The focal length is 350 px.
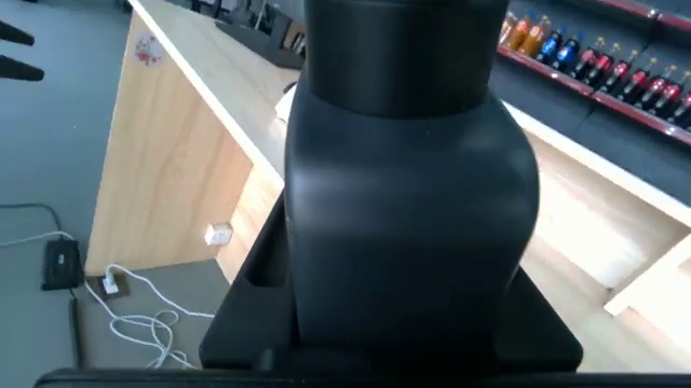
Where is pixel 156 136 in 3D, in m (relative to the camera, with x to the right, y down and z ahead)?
(-0.594, -0.185, 1.119)

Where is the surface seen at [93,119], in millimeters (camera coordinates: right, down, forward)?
(-1419, -429, 2001)

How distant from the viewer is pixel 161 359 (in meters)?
1.162

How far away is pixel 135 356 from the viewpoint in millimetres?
1137

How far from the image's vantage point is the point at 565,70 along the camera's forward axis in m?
2.017

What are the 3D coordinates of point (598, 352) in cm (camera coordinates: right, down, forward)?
(30.6, 19.0, 42.4)

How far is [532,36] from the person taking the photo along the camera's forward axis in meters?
2.060

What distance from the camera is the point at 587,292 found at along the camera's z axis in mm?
571

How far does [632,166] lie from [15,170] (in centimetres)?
290.0

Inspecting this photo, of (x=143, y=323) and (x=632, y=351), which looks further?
(x=143, y=323)

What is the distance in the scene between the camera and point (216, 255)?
5.268 feet

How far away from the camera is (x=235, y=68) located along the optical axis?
718 mm

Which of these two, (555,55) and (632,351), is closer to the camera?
(632,351)

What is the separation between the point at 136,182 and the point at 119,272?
41.7 centimetres

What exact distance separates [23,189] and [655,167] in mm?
2877

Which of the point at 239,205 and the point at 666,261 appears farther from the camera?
the point at 239,205

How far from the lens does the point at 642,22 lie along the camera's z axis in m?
1.827

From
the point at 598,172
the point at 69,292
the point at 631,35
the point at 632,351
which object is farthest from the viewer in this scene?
the point at 631,35

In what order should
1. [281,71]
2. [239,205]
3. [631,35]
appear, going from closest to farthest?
[281,71] → [239,205] → [631,35]

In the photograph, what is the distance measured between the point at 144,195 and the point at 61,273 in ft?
1.238

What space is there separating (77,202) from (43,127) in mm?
607

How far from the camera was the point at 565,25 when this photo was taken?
207.0 centimetres

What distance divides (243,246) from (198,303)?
285 millimetres
